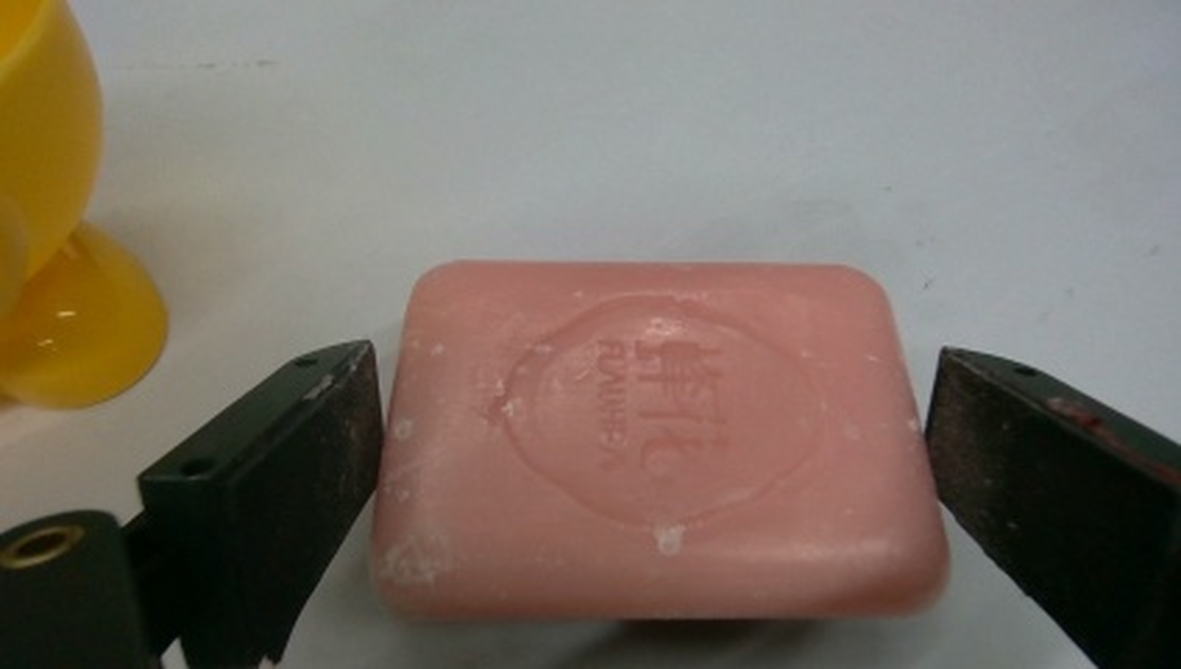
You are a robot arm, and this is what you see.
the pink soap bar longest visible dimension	2.7 in
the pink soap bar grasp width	1.8 in
